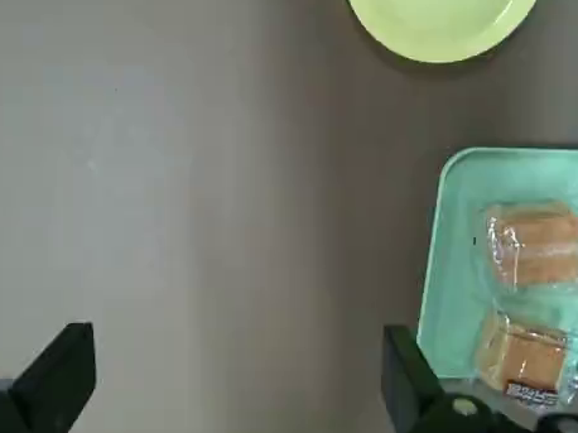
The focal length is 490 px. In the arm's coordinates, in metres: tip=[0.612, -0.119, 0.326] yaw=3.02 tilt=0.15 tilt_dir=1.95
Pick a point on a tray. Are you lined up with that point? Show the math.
Tray: at (453, 243)
Spot straight below the gripper: (238, 139)
Gap right in the picture ≈ 0.223 m
Gap up in the picture ≈ -0.116 m
Picture right, in the arm's axes = (cos(yaw), sin(yaw)) = (cos(3.02), sin(3.02)) = (-0.993, 0.121)
Picture up, in the arm's axes = (-sin(yaw), cos(yaw)) = (-0.121, -0.993)
Move = gap right × picture right + gap up × picture up = 0.223 × (-0.993, 0.121) + (-0.116) × (-0.121, -0.993) = (-0.207, 0.142) m
New position = tip + move = (0.612, -0.119) + (-0.207, 0.142) = (0.405, 0.023) m
Length of the move = √((-0.207)² + 0.142²) = 0.251 m
Lined up (within 0.02 m)? 0.251 ≥ 0.02, so no
